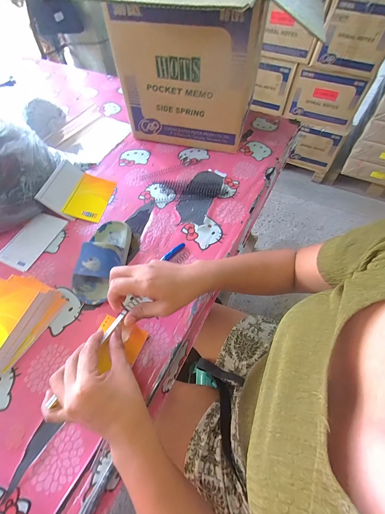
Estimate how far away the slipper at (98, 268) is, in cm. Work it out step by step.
Edges: (115, 220), (87, 305)
Physical size parallel to the image plane ≈ 16.3 cm
Size in the image = √((115 - 87)² + (305 - 220)²) = 89 px
Focal length ≈ 240 px
Depth = focal length · physical size / size in the image = 240 · 16.3 / 89 = 44.0 cm
